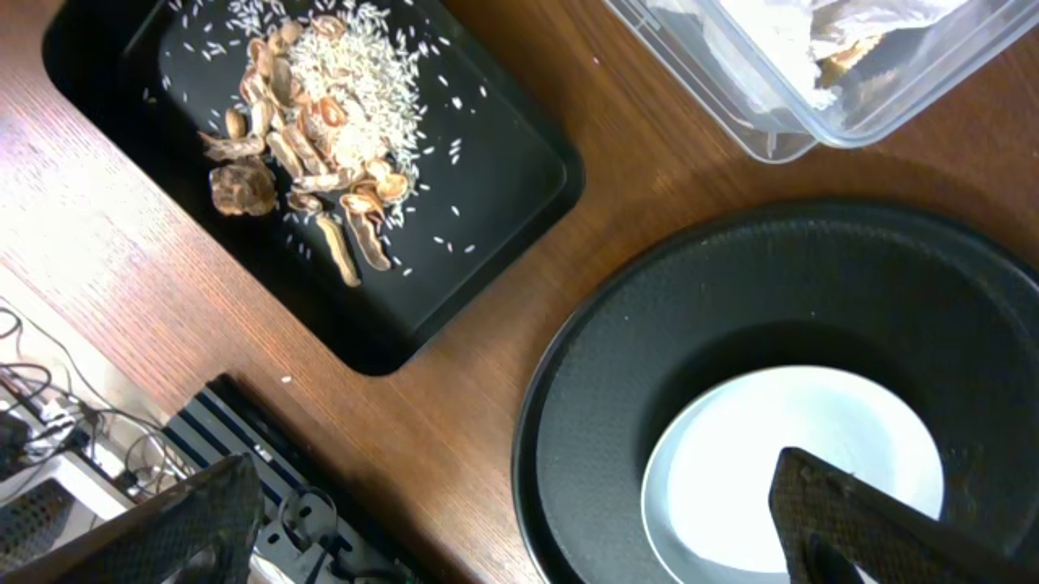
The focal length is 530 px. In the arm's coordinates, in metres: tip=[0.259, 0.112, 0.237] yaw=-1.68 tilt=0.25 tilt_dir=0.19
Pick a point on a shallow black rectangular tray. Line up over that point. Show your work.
Shallow black rectangular tray: at (513, 184)
Where the gripper would land: (550, 263)
Gap right in the picture ≈ -0.022 m
Gap up in the picture ≈ 0.049 m
Picture right, in the arm's axes = (cos(yaw), sin(yaw)) = (cos(-1.68), sin(-1.68)) = (-0.109, -0.994)
Picture up, in the arm's axes = (-sin(yaw), cos(yaw)) = (0.994, -0.109)
Move = gap right × picture right + gap up × picture up = -0.022 × (-0.109, -0.994) + 0.049 × (0.994, -0.109) = (0.051, 0.017) m
Target = tip + move = (0.259, 0.112) + (0.051, 0.017) = (0.310, 0.129) m
Distance to move = √(0.051² + 0.017²) = 0.054 m
Lined up before the move (within 0.02 m)? 0.054 ≥ 0.02, so no
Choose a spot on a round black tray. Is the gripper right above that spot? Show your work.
Round black tray: at (861, 289)
Where the gripper would land: (550, 263)
Gap right in the picture ≈ 0.191 m
Gap up in the picture ≈ -0.012 m
Picture right, in the arm's axes = (cos(yaw), sin(yaw)) = (cos(-1.68), sin(-1.68)) = (-0.109, -0.994)
Picture up, in the arm's axes = (-sin(yaw), cos(yaw)) = (0.994, -0.109)
Move = gap right × picture right + gap up × picture up = 0.191 × (-0.109, -0.994) + (-0.012) × (0.994, -0.109) = (-0.033, -0.189) m
Target = tip + move = (0.259, 0.112) + (-0.033, -0.189) = (0.226, -0.077) m
Distance to move = √((-0.033)² + (-0.189)²) = 0.192 m
Lined up (within 0.02 m)? 0.192 ≥ 0.02, so no
